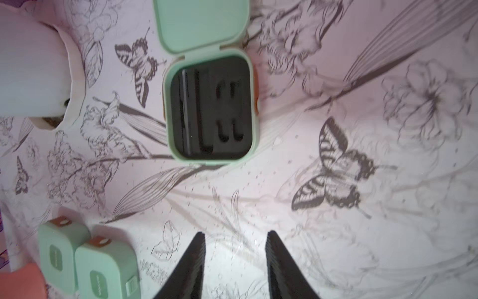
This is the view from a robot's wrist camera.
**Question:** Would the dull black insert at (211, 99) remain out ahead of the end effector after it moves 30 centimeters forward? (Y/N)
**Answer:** N

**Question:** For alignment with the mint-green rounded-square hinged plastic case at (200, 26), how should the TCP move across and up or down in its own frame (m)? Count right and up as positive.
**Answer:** [-0.040, 0.115]

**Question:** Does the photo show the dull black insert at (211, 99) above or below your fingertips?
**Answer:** above

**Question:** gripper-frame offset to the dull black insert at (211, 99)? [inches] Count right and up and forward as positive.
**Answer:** [-1.1, 1.9, 4.8]

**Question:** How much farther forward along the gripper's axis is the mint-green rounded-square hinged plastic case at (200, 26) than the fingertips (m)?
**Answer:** 0.154

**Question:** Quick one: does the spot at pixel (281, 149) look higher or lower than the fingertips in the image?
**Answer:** higher

